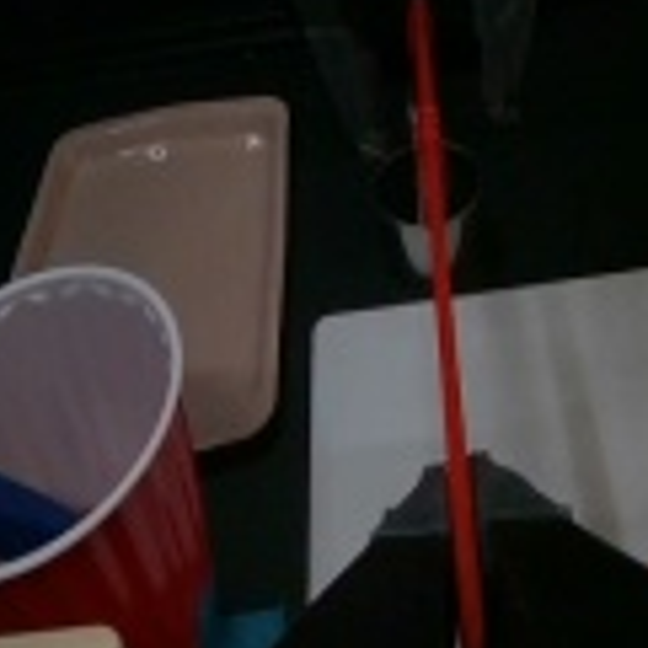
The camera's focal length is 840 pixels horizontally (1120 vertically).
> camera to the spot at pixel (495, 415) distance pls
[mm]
368 millimeters.
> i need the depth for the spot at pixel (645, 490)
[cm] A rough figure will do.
33 centimeters.
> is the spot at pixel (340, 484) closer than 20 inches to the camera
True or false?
True.
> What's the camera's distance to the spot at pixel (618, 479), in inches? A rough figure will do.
13 inches.
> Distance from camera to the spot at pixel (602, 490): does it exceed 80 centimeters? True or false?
False.
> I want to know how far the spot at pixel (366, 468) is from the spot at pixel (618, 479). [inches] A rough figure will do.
4 inches.
